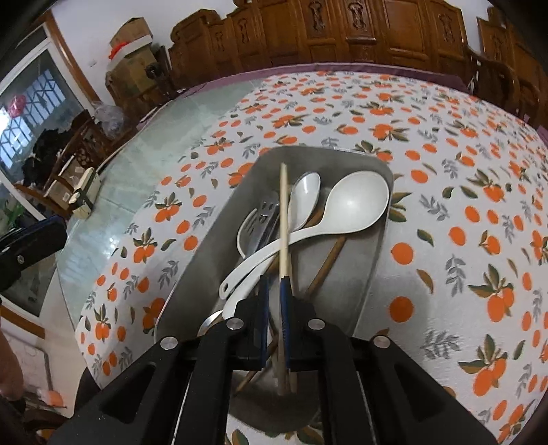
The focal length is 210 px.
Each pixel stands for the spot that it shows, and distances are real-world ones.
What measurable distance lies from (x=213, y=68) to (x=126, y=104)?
746 millimetres

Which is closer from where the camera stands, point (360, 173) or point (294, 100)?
point (360, 173)

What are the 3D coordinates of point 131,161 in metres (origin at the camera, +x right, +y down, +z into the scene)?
(-0.413, -0.205, 0.493)

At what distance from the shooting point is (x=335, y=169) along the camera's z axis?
189 mm

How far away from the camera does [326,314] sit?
152 mm

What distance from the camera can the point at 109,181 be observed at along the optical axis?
1.587 ft

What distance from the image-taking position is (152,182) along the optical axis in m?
0.360

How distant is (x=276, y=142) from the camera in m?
0.294

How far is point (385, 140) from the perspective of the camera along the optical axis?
0.237 meters

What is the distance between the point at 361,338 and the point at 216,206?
0.214 m

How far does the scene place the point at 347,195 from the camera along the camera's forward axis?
0.174 m

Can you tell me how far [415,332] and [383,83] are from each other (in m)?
0.495

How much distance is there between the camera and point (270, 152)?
194 mm

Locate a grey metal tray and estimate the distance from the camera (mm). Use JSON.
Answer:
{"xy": [363, 294], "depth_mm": 151}

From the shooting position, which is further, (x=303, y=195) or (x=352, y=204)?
(x=303, y=195)

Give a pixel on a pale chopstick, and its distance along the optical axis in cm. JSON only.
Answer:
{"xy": [283, 223], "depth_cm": 17.0}

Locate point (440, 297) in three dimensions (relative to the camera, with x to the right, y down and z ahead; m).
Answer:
(0.138, 0.055, 0.127)

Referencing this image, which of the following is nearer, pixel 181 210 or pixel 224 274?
pixel 224 274

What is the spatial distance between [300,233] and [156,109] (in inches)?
66.01
